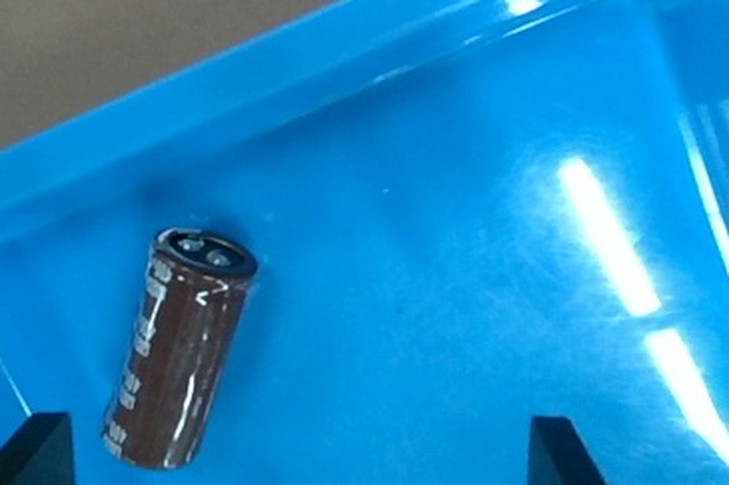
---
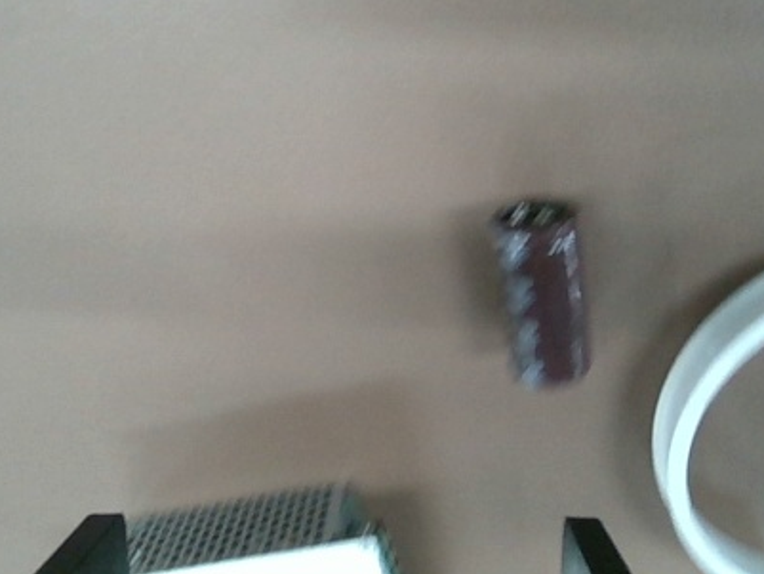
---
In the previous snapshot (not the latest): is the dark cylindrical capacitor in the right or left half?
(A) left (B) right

A

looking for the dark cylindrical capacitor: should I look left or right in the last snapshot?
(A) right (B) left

A

